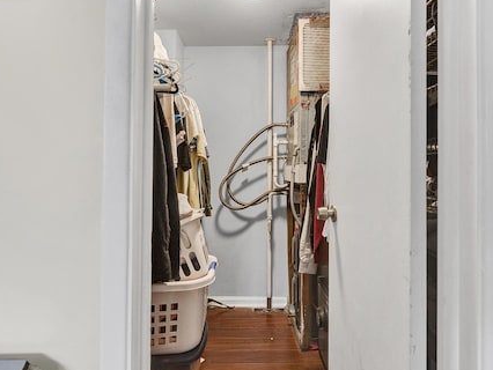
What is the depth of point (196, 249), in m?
1.48
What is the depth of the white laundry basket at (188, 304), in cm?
138.2
